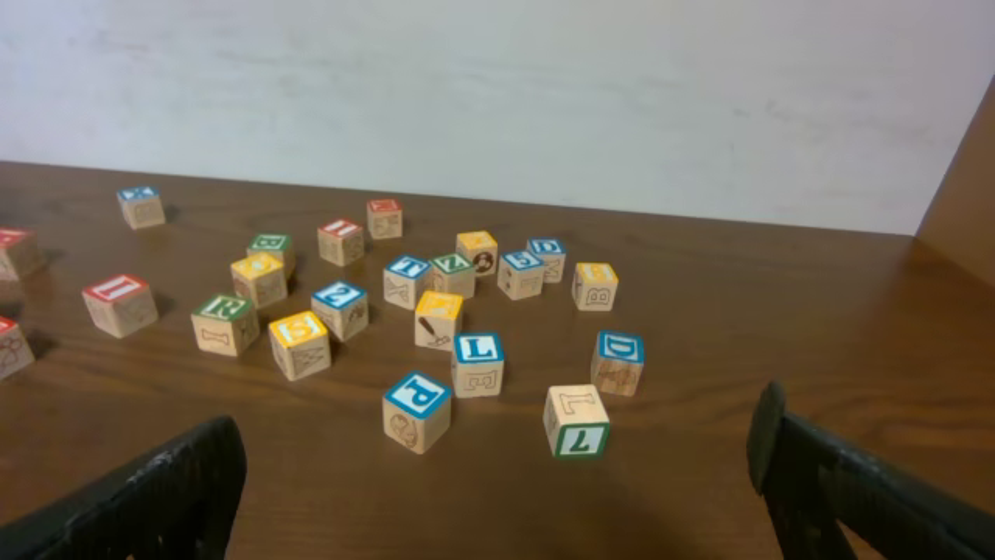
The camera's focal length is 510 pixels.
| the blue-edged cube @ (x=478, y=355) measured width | 3.3cm |
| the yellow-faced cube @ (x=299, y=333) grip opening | 3.5cm |
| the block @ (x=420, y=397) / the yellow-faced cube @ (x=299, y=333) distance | 10.1cm |
